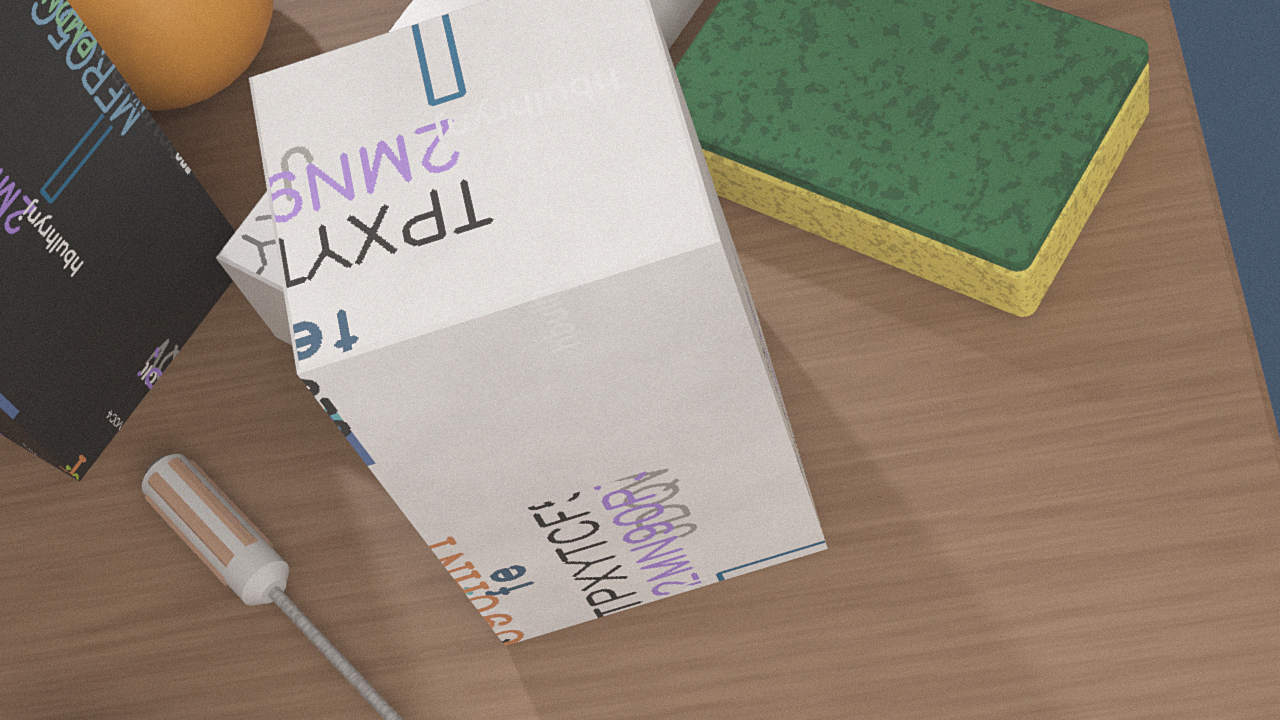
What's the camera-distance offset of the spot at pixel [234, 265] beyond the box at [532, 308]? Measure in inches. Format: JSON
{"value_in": 5.1}

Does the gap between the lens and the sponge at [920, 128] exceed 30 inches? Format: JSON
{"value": false}

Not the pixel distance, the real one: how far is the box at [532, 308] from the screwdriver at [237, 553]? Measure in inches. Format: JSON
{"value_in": 6.0}

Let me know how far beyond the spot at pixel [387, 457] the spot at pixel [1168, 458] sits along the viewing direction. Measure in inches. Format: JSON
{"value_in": 2.7}

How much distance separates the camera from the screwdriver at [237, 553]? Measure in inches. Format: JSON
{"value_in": 18.6}

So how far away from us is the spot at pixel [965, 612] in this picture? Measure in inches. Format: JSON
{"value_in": 17.4}

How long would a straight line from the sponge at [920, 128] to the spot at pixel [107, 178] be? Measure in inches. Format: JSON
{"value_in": 7.2}

